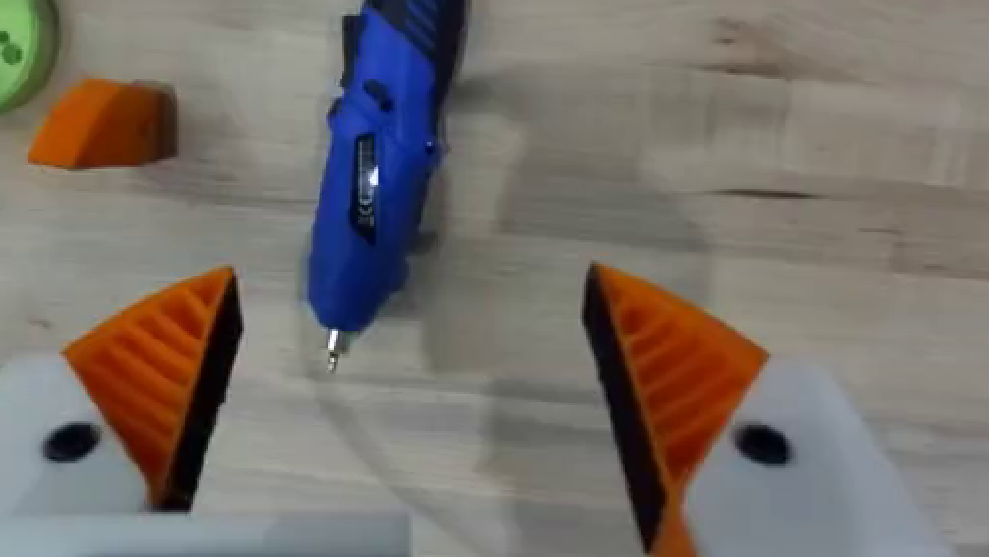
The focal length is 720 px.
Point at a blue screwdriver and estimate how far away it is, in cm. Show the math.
Position in the image: (404, 32)
Edges: (330, 131), (443, 148)
Span in the image = √((443 - 330)² + (148 - 131)²) = 114 px
True span ≈ 5.4 cm
Distance = focal length × true span / span in the image = 720 × 5.4 / 114 = 34.1 cm
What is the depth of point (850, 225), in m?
0.366
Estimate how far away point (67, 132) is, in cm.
29.8
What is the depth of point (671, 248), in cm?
37.2
